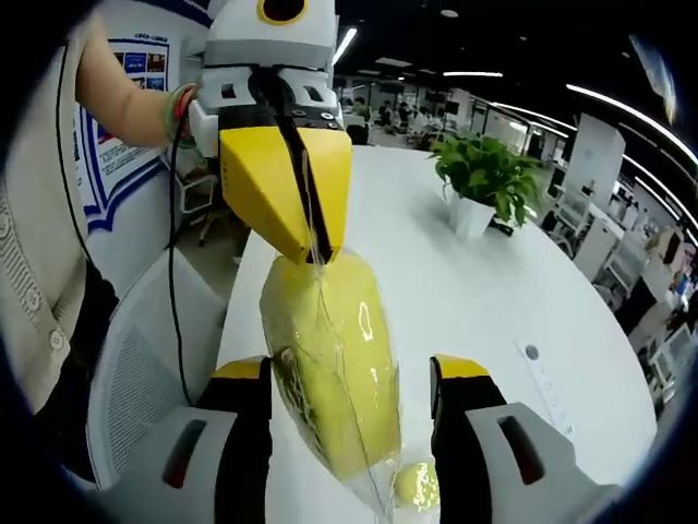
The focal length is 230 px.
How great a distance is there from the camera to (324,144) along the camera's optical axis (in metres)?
0.073

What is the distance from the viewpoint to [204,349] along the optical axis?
32.0 centimetres

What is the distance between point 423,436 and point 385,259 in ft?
1.328

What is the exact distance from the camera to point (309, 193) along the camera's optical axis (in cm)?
6.5

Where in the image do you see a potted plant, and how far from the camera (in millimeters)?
(479, 180), 489 millimeters

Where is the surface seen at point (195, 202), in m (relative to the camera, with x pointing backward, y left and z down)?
(-1.571, 1.293, -0.467)

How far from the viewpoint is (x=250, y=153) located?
0.059m

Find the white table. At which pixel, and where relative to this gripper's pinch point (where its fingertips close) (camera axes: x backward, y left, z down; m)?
(479, 296), offset (-0.346, -0.290, 0.033)

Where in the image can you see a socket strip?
(541, 377)

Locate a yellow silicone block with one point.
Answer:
[327,360]

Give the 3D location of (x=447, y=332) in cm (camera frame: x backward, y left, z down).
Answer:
(-39.8, -18.6, 14.2)

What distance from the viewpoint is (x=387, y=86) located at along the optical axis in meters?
4.600

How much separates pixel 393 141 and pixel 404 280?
5.275 m

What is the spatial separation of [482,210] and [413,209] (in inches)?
10.49

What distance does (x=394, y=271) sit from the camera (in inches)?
20.74

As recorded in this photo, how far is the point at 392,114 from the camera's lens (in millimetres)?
5019

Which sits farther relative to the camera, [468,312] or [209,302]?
[468,312]

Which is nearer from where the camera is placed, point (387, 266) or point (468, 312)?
point (468, 312)

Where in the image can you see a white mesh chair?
(142,371)

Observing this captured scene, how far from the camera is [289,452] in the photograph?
22.0 centimetres

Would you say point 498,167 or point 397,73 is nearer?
point 498,167

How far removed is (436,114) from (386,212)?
5.714 metres
